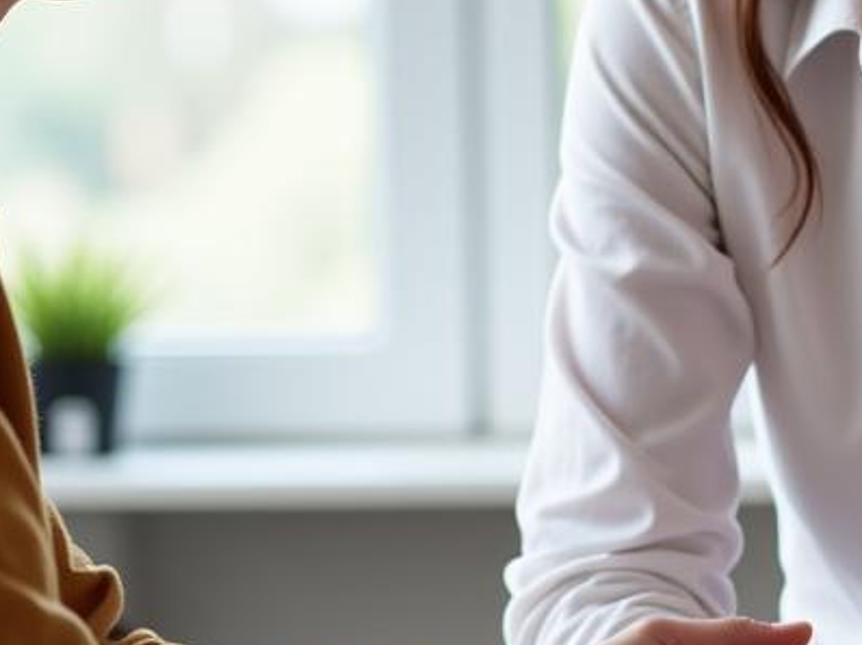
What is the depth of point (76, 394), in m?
2.82
